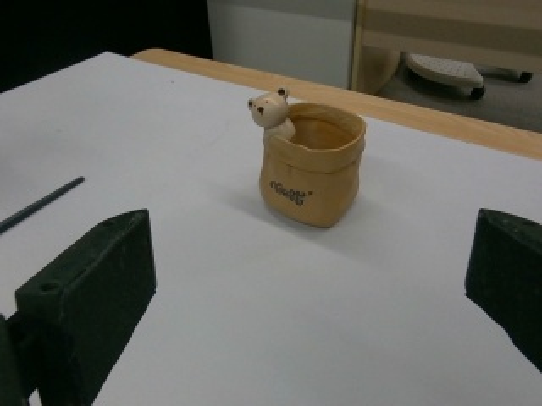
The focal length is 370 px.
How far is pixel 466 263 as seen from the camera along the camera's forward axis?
0.871ft

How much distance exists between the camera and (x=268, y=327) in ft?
0.778

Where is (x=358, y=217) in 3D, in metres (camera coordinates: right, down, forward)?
(0.074, 0.012, 0.309)

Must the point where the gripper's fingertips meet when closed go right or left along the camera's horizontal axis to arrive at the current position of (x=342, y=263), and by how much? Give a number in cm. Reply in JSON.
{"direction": "right", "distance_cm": 4.3}

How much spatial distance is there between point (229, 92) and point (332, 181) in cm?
28.8

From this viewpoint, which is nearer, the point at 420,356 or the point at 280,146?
the point at 420,356

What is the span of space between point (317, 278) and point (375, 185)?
0.121 metres

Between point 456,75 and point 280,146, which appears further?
point 456,75

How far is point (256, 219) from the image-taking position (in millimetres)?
315

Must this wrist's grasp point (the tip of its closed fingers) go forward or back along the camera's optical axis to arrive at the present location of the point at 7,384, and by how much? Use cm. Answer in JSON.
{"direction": "back", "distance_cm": 6.3}

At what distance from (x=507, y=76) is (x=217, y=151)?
2.044m

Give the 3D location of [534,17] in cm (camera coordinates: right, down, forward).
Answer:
(82.3, -57.9, 112.5)

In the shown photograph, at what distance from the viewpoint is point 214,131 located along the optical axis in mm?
429

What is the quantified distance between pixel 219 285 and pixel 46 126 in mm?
349

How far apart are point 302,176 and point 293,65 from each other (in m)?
1.474

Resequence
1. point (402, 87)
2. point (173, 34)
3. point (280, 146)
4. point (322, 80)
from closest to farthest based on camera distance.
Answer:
1. point (280, 146)
2. point (173, 34)
3. point (322, 80)
4. point (402, 87)

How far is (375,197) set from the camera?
32.7cm

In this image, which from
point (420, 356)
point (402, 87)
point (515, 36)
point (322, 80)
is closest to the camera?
point (420, 356)

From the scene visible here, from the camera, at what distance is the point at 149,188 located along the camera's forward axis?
1.161 ft

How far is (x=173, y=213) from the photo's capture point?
0.326 metres

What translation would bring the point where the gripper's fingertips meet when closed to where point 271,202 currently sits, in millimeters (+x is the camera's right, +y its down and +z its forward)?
(-10, -7, 195)

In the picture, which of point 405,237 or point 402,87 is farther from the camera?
point 402,87

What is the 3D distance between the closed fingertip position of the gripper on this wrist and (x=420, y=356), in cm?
15.6

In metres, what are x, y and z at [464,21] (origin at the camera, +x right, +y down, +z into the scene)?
(0.661, -0.620, 1.232)

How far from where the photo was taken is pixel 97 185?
0.363 m

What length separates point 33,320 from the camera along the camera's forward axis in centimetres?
6.1

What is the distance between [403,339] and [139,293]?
0.620ft
